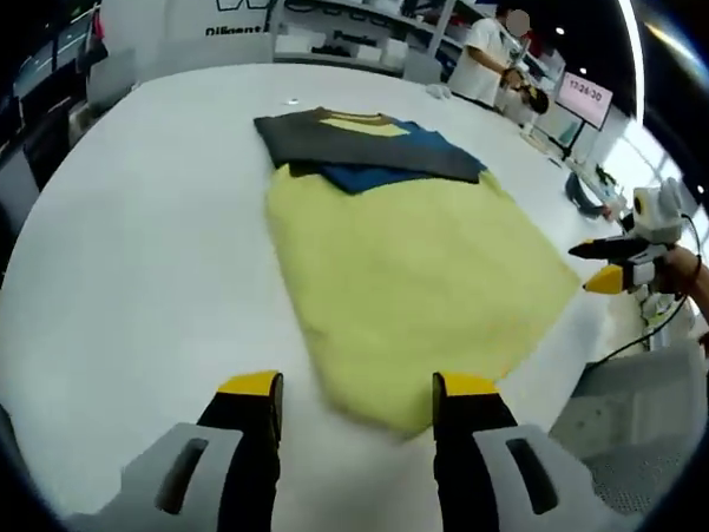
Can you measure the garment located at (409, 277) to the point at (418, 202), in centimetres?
Around 10.4 cm.
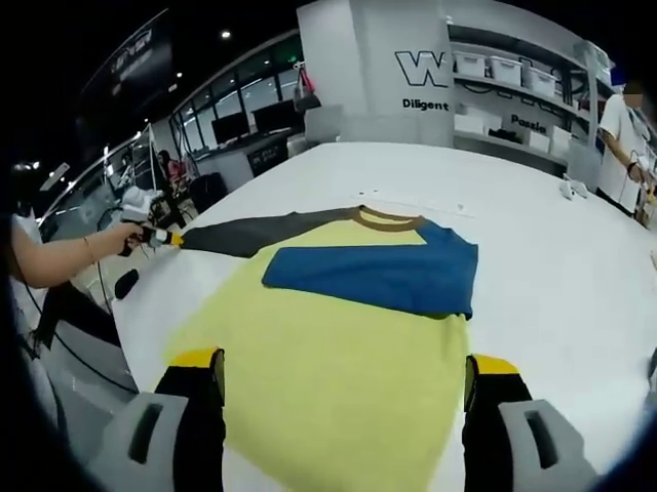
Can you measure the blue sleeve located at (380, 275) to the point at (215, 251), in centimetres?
Around 33.9 cm.
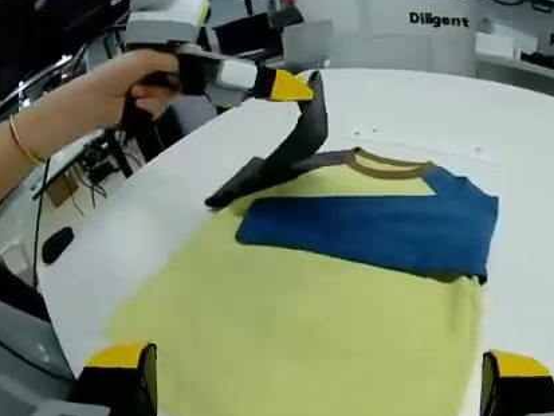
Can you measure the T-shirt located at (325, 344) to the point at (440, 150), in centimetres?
Around 36.6 cm.
